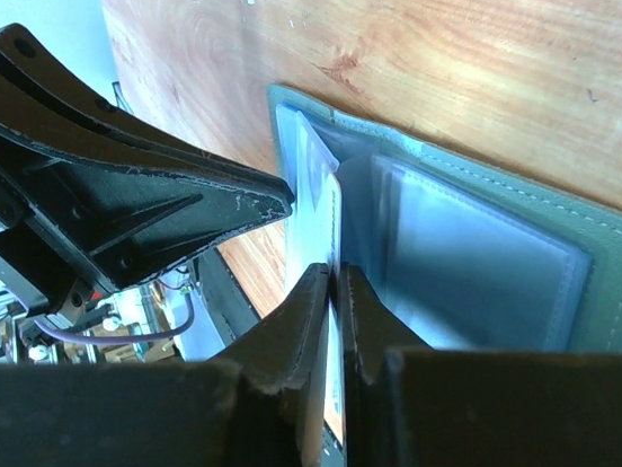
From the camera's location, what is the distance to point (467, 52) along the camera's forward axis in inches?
4.06

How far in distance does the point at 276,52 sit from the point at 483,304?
12.9 cm

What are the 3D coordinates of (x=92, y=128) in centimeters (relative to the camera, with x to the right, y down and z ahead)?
(-8.1, -3.9, 18.2)

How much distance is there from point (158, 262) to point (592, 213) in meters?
0.17

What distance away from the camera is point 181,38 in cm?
31.7

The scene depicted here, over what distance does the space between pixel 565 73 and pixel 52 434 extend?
9.1 centimetres

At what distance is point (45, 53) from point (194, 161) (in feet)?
0.22

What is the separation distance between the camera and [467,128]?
0.11 meters

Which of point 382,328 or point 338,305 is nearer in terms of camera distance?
point 382,328

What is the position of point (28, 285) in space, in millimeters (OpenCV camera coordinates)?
(-104, 19, 184)

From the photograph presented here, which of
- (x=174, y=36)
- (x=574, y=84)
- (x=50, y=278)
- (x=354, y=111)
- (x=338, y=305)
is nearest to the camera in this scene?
(x=574, y=84)

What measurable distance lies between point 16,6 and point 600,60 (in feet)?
2.41

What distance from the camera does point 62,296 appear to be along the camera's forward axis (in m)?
0.19

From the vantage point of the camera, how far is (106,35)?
2.232 feet

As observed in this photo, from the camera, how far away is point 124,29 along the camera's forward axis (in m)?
0.52

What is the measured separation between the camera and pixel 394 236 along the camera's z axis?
14.2 centimetres

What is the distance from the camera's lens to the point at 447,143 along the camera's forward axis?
0.387ft

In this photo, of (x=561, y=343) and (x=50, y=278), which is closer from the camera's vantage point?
(x=561, y=343)

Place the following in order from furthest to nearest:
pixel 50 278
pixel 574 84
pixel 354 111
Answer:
pixel 50 278 → pixel 354 111 → pixel 574 84

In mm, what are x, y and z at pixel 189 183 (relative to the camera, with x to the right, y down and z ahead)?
(-45, -19, 184)

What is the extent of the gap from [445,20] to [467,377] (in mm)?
95

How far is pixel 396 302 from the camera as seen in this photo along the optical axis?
15.1 centimetres

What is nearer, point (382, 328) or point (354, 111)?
point (382, 328)
